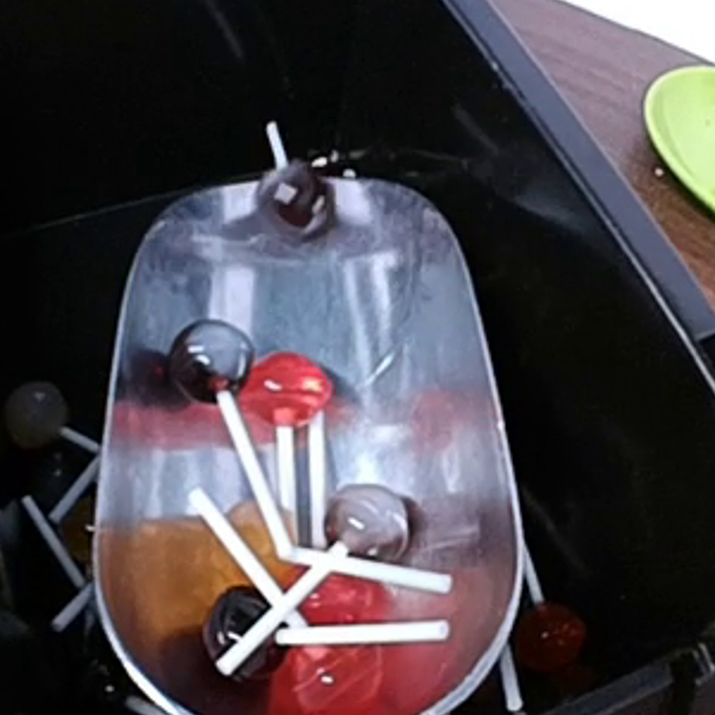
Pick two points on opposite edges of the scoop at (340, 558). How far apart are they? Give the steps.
Physical span ≈ 5.7 cm
Edge pixels: (96, 534), (521, 576)
Span in pixels = √((521 − 96)² + (576 − 534)²) = 427 px
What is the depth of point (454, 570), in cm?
11.1
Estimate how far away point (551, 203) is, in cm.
12.9
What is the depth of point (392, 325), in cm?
14.0
